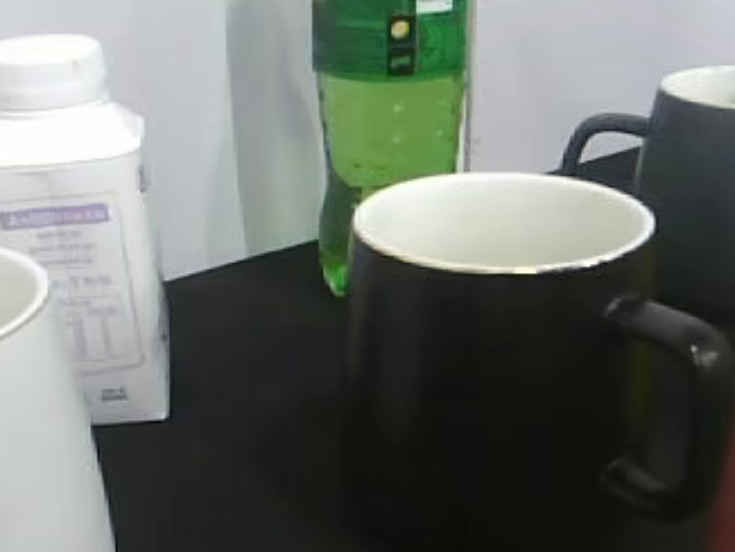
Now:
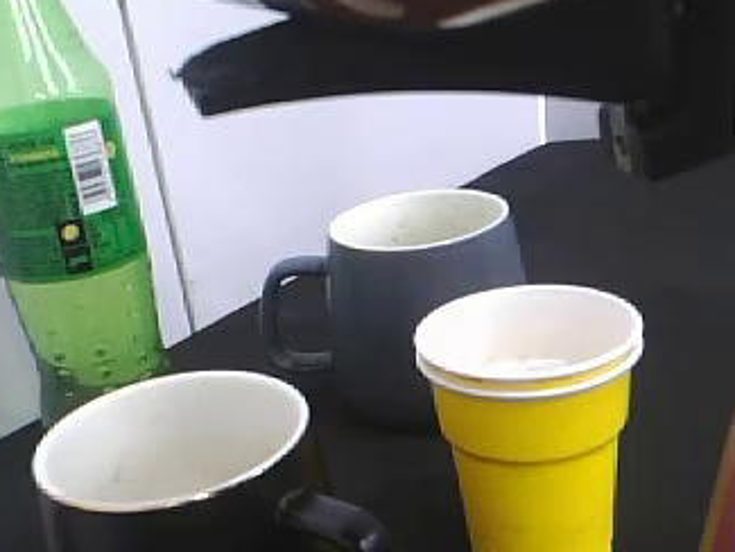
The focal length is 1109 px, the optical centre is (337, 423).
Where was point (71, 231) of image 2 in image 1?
[401, 28]
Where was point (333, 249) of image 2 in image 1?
[661, 105]
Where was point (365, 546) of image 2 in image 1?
[704, 362]
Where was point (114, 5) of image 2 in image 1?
out of view
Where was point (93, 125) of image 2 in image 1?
out of view
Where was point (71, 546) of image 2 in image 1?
[380, 304]
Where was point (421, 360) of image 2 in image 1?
out of view
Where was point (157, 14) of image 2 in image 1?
out of view
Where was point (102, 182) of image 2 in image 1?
out of view
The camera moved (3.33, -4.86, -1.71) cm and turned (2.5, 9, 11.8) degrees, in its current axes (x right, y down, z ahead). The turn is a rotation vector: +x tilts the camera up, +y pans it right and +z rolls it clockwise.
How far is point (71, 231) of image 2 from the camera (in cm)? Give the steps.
In image 1: (401, 28)
Lens distortion: small
Without the rotation = (401, 28) rotated by (-2.5, -9, -11.8) degrees = (151, 91)
Shift in y = 91 - 231 = -140 px
Pixels from centre = 91 - 423 = -332 px
Depth = (focal length · move down - pixels from centre · move ahead) / shift = (1109 · (-4.86) - (-332) · (-1.71)) / (-140) = (-5389.74 - 567.72) / (-140) = -5957.46 / (-140) = 42.6 cm
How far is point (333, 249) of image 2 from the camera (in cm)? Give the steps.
In image 1: (661, 105)
Lens distortion: small
Without the rotation = (661, 105) rotated by (-2.5, -9, -11.8) degrees = (414, 125)
Shift in y = 125 - 249 = -124 px
Pixels from centre = 125 - 423 = -298 px
Depth = (focal length · move down - pixels from centre · move ahead) / shift = (1109 · (-4.86) - (-298) · (-1.71)) / (-124) = (-5389.74 - 509.58) / (-124) = -5899.32 / (-124) = 47.6 cm
